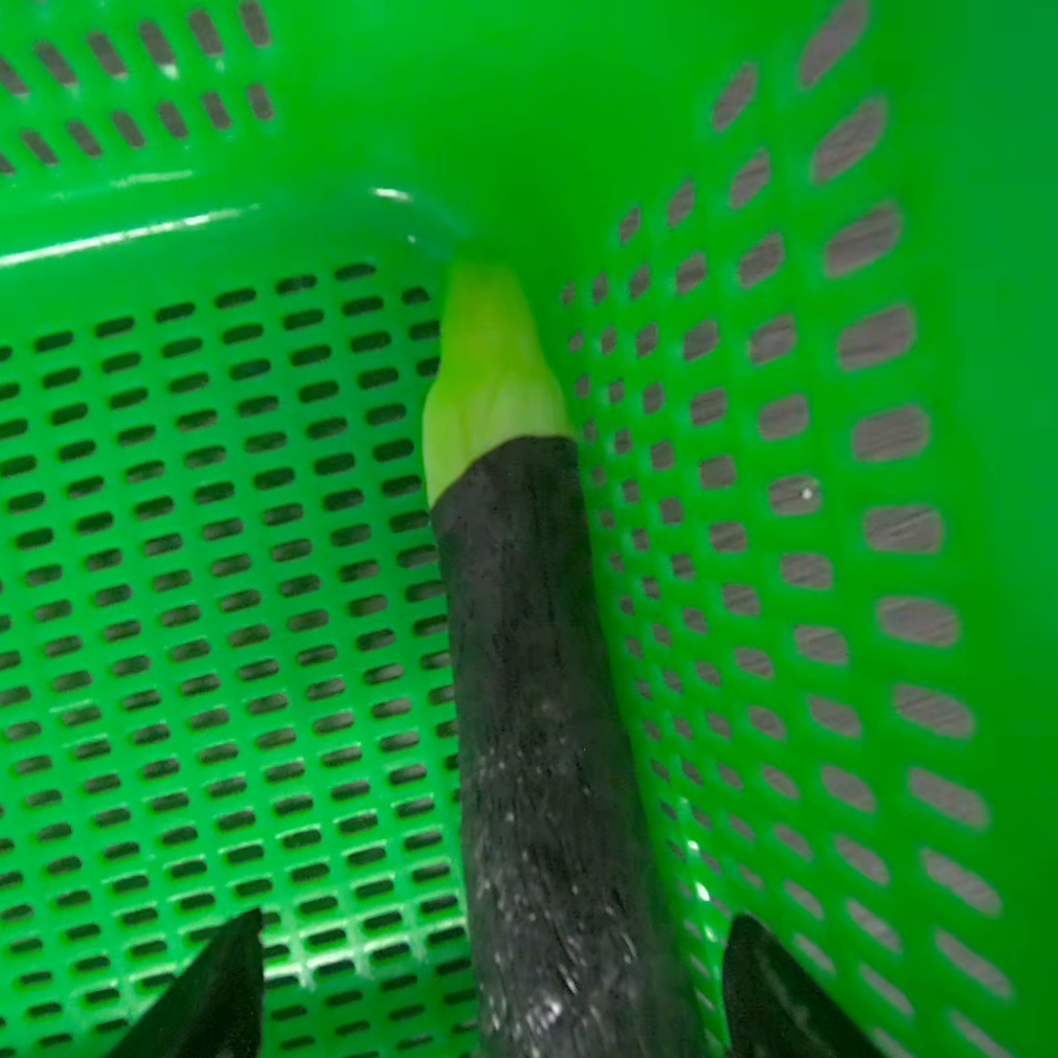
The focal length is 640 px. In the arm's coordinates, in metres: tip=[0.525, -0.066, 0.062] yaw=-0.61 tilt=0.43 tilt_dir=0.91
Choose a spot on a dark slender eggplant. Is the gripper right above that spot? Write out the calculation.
Dark slender eggplant: at (543, 745)
Where the gripper would land: (506, 919)
Gap right in the image: about 0.005 m
Gap up in the image: about 0.026 m
Image right, in the arm's axes = (cos(yaw), sin(yaw)) = (cos(-0.61), sin(-0.61)) = (0.820, -0.573)
Image up, in the arm's axes = (-sin(yaw), cos(yaw)) = (0.573, 0.820)
Move = gap right * image right + gap up * image up = 0.005 * (0.820, -0.573) + 0.026 * (0.573, 0.820) = (0.019, 0.018) m
New position = tip + move = (0.525, -0.066) + (0.019, 0.018) = (0.544, -0.048) m
Distance to move = sqrt(0.019^2 + 0.018^2) = 0.026 m
Lined up (within 0.02 m)? 0.026 >= 0.02, so no
